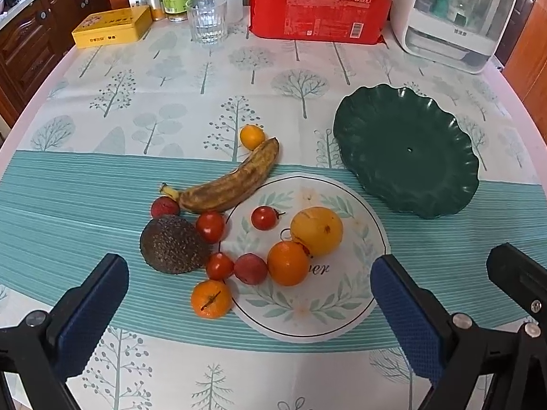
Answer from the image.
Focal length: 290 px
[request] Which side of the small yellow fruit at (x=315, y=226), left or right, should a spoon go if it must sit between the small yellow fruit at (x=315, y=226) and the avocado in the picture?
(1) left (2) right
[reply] 1
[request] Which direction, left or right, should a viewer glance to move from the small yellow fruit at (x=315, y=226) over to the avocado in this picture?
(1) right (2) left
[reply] 2
